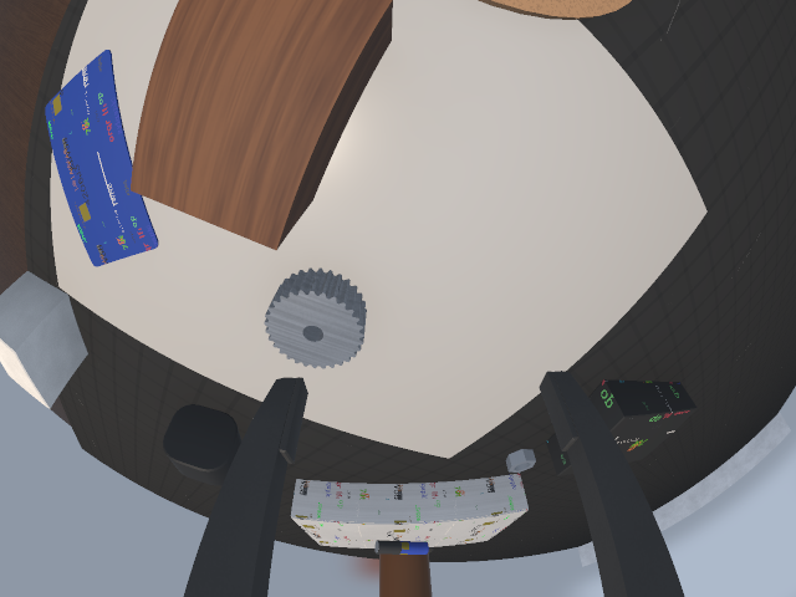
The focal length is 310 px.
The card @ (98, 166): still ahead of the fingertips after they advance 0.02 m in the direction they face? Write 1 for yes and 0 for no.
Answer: 1
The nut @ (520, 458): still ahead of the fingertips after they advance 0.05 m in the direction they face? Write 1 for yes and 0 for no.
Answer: 0
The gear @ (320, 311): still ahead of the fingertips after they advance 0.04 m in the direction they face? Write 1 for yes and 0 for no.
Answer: 0
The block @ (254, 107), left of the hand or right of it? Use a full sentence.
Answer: Measured against the claw, the block @ (254, 107) lies left.
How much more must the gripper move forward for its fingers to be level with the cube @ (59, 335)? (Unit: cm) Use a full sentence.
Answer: The fingertips would draw level with the cube @ (59, 335) after a forward move of 1.3 cm.
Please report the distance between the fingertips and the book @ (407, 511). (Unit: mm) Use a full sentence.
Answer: The book @ (407, 511) lies roughly 172 mm from the fingertips.
